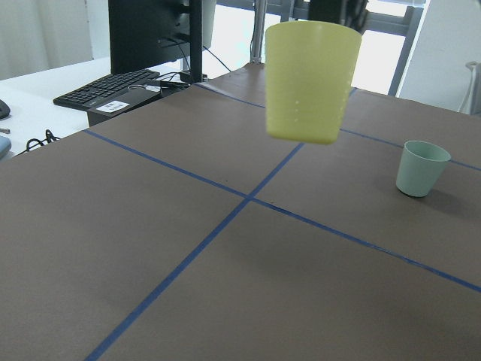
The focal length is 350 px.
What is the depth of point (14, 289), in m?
0.392
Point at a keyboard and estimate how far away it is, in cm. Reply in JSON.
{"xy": [109, 86], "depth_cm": 110.3}
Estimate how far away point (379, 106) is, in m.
1.038
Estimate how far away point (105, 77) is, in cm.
117.7
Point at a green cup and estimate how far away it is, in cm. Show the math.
Position in the image: (425, 159)
Edge pixels: (416, 196), (429, 143)
Size in pixels = sqrt((429 - 416)^2 + (196 - 143)^2) = 55 px
Physical size ≈ 10.1 cm
Depth = focal length * physical size / size in pixels = 350 * 10.1 / 55 = 64.3 cm
